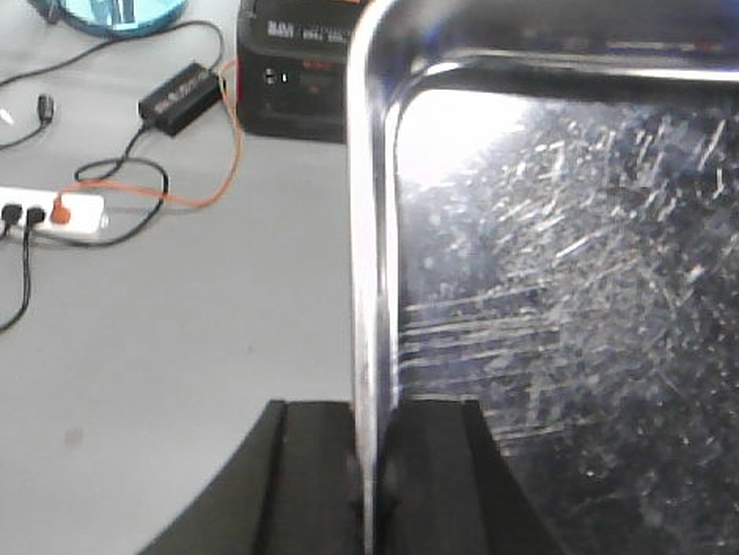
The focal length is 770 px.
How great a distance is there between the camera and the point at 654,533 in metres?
0.157

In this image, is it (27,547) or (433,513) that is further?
(27,547)

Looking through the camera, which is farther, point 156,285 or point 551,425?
point 156,285

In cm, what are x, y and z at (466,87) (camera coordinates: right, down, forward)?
(2.2, -4.3, 17.2)

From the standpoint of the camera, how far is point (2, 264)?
1319 mm

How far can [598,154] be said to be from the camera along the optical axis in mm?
175

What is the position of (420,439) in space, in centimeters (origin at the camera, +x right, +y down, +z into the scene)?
(0.7, 2.1, 10.3)

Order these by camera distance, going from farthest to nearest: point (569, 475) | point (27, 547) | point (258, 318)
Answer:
point (258, 318) → point (27, 547) → point (569, 475)

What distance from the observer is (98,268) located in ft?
4.519

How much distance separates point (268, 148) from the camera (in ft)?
5.562

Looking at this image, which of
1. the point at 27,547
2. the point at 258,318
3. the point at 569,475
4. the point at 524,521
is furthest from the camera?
the point at 258,318

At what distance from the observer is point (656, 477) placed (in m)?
0.159

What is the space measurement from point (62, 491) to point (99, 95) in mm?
853

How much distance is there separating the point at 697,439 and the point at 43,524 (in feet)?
3.724

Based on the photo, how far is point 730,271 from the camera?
176mm

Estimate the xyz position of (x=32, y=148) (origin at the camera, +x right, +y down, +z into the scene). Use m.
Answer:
(-0.654, -0.250, 1.490)

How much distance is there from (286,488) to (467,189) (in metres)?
0.088

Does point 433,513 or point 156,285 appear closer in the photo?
point 433,513

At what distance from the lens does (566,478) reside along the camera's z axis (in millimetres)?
155

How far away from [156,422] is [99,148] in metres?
0.582

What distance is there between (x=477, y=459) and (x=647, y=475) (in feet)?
0.241

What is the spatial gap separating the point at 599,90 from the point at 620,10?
0.020 meters

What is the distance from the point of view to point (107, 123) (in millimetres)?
1576
